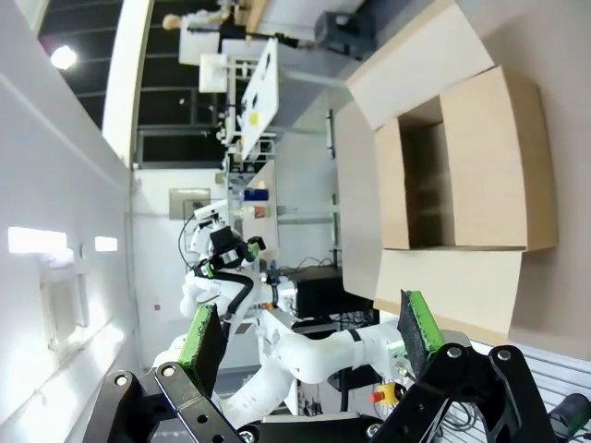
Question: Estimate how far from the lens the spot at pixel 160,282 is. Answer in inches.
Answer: 180.4

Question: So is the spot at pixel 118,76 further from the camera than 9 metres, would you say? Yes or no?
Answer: No

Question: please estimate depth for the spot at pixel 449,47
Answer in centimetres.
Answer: 43.5

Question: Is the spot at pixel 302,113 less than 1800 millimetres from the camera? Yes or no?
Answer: No

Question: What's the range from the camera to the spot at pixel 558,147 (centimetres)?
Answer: 37.5

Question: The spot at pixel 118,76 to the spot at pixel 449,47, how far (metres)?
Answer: 4.660

